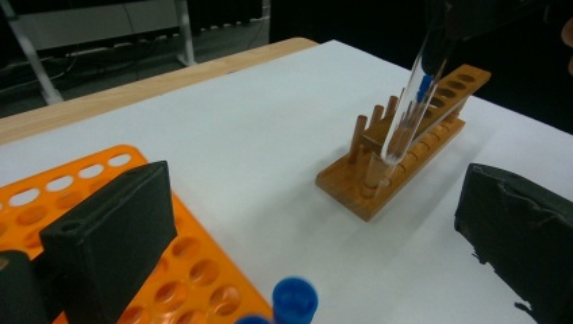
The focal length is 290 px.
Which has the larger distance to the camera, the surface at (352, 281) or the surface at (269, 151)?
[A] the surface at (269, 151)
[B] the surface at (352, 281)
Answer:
[A]
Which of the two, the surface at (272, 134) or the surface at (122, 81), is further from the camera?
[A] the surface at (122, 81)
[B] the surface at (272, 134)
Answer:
[A]
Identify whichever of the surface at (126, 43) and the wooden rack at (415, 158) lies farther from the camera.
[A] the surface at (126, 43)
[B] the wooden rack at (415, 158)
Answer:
[A]
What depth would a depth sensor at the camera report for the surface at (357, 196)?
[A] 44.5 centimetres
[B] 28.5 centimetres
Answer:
[B]
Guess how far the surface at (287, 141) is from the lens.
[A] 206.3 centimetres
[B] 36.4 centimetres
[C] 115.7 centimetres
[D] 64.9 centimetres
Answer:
[B]
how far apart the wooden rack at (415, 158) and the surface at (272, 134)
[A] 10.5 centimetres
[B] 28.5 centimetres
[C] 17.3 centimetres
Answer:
[C]
